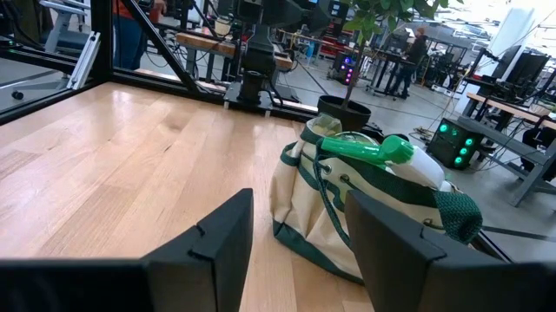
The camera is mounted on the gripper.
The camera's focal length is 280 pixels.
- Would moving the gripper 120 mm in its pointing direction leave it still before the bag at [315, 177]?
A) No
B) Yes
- B
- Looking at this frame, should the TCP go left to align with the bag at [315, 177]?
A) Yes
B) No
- B
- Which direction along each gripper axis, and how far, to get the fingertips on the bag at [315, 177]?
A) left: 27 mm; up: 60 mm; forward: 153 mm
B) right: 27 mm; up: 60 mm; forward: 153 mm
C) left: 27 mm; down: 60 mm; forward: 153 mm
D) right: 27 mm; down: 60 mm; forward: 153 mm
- D
